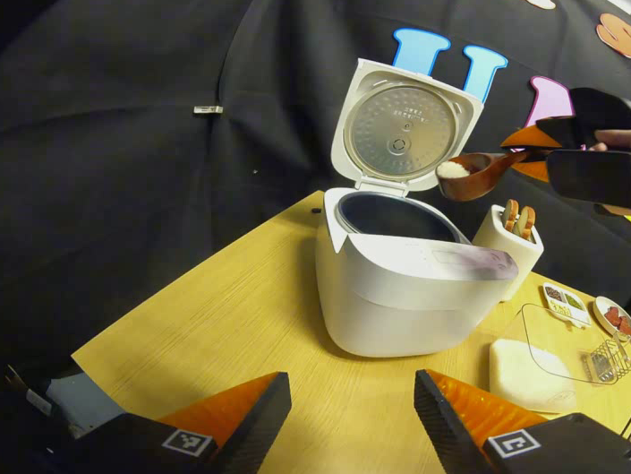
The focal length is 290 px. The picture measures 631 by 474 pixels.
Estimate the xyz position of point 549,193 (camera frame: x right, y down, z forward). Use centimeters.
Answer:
(65.9, -15.0, 60.9)

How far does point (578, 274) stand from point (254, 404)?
1028mm

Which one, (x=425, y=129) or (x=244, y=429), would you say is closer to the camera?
(x=244, y=429)

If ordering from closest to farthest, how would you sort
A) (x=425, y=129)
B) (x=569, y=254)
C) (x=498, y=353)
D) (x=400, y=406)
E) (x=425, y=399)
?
(x=425, y=399), (x=400, y=406), (x=498, y=353), (x=425, y=129), (x=569, y=254)

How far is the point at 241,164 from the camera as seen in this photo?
0.879 m

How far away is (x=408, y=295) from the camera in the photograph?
26.1 centimetres

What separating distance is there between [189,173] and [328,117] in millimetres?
467

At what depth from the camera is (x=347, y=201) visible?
1.492 ft

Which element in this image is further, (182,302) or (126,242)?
(126,242)

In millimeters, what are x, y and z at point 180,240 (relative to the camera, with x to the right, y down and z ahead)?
(-469, 10, 913)

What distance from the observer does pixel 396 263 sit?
25.5 centimetres

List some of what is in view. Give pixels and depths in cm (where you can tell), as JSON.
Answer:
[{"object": "white chopstick holder", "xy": [508, 241], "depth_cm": 45.5}, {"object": "wooden spoon", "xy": [477, 176]}, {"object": "dark inner pot", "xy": [392, 219], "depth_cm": 49.2}, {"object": "table", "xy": [204, 322], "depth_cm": 36.6}, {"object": "rice cooker", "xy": [401, 286], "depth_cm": 25.5}]

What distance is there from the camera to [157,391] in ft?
0.822

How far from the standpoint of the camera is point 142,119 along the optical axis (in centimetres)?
60.9

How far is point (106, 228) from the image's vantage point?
0.653 meters

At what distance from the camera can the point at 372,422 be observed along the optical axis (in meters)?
0.263

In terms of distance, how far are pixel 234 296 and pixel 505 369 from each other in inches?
17.17

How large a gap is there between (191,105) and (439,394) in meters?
0.913
